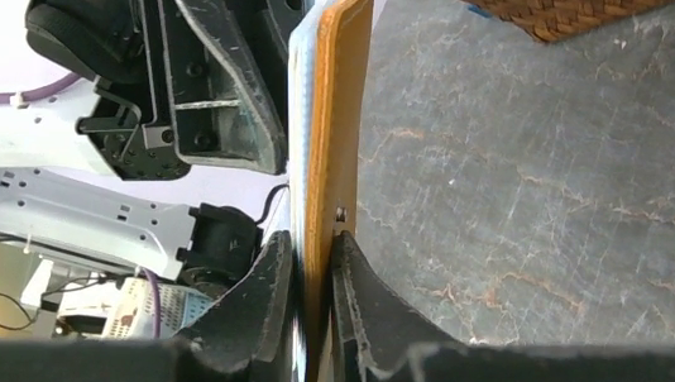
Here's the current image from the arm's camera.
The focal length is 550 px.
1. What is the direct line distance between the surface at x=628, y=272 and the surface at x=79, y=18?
Straight line: 29.4 centimeters.
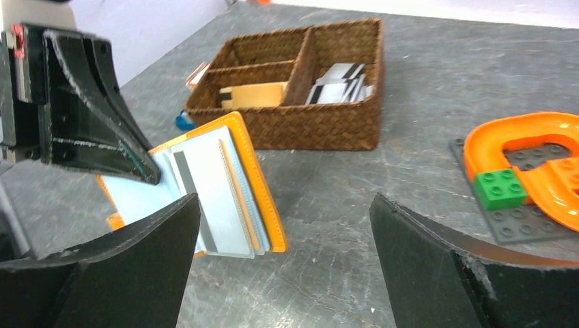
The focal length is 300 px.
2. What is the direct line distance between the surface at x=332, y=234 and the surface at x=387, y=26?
Straight line: 42.5 centimeters.
